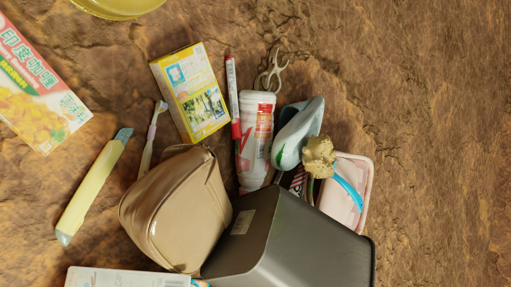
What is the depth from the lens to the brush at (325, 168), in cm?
71.9
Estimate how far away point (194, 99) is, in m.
0.559
